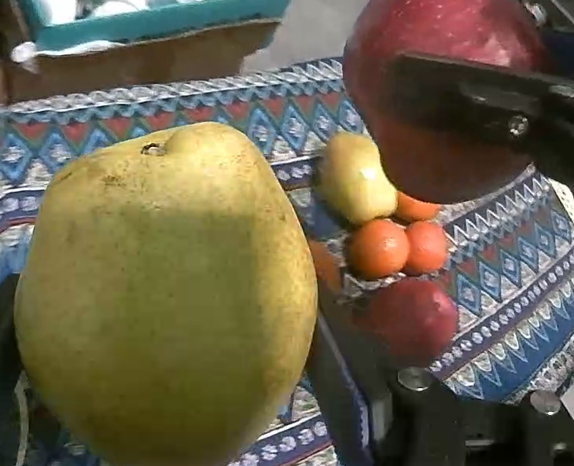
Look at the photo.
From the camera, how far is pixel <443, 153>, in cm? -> 12 centimeters.
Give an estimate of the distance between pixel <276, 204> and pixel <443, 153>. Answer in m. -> 0.06 meters.
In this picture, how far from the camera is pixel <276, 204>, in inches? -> 3 inches.
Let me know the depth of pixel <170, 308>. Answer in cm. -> 7 centimeters.
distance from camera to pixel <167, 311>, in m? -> 0.07 meters.
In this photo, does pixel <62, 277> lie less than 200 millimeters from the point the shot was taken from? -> Yep.
